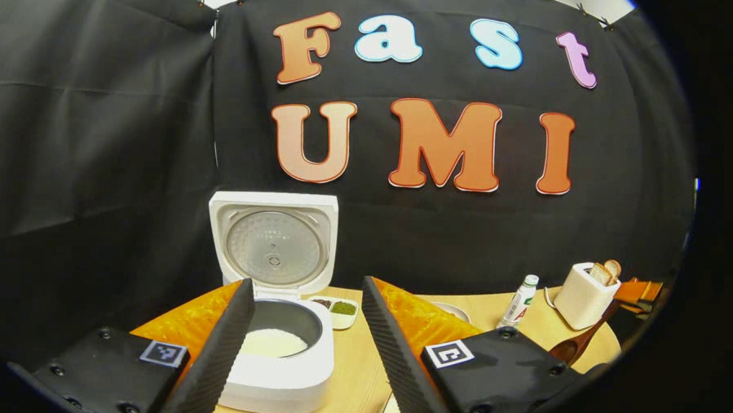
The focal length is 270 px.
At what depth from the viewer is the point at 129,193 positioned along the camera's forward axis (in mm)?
535

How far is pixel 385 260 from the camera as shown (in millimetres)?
898

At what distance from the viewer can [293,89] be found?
32.88 inches

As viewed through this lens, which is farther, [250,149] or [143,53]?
[250,149]

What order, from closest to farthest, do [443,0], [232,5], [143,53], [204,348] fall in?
[204,348] < [143,53] < [443,0] < [232,5]

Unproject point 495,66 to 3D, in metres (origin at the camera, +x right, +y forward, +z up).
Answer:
(0.457, 0.666, 0.481)

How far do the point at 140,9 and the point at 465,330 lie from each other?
1.159m

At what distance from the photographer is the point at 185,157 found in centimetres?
77.7

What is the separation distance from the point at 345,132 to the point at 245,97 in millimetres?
468

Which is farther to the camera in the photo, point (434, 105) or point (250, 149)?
point (250, 149)

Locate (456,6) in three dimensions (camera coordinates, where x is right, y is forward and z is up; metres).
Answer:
(0.389, 0.632, 0.770)

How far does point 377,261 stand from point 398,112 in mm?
569

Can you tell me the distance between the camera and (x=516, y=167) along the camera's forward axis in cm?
72.6

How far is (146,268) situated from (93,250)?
225 mm

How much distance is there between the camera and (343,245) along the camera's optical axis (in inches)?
36.44

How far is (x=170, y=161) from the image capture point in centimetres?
70.4

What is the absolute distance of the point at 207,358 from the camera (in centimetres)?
6.6
